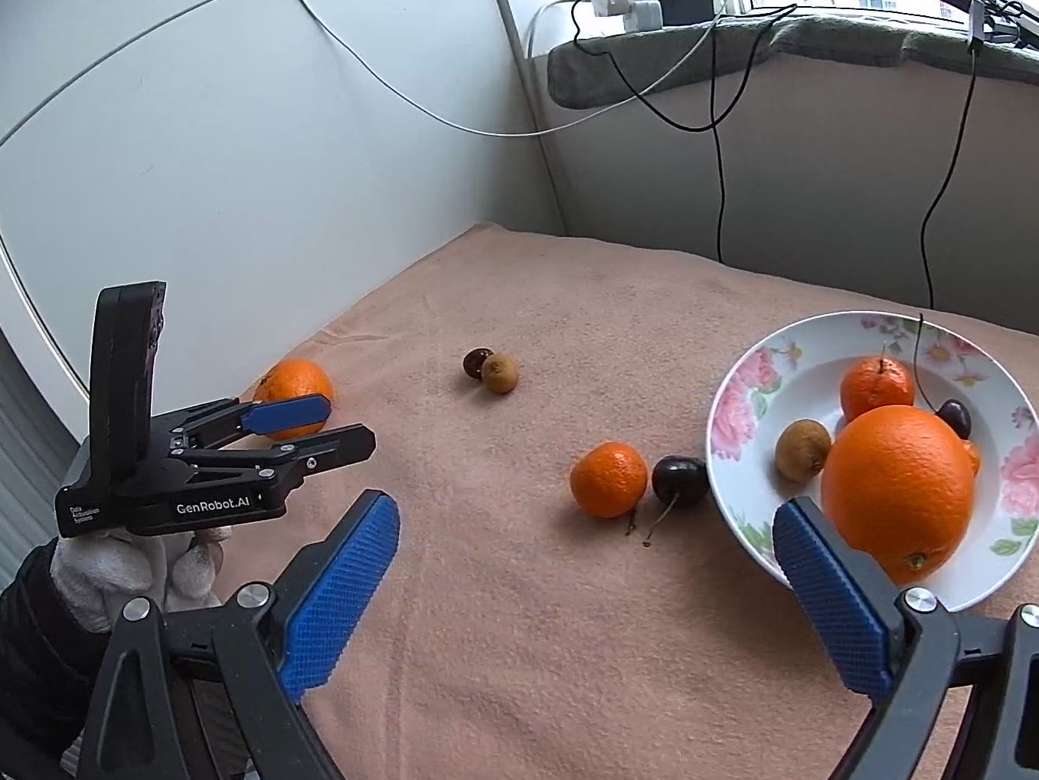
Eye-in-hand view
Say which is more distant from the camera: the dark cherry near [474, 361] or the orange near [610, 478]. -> dark cherry
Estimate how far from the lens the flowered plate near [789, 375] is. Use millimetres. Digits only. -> 239
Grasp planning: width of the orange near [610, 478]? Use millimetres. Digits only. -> 36
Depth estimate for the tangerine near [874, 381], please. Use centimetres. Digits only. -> 19.8
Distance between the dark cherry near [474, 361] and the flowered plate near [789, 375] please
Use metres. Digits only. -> 0.210
